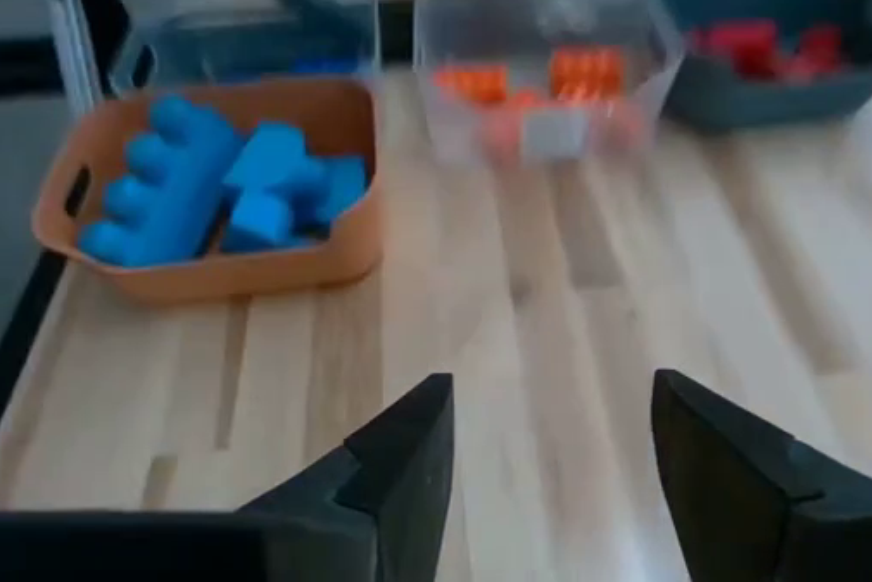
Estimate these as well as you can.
Judging from the image, the blue block at <164, 199> is about 120 millimetres long.
In camera coordinates, the blue block at <164, 199> has a depth of 360 millimetres.
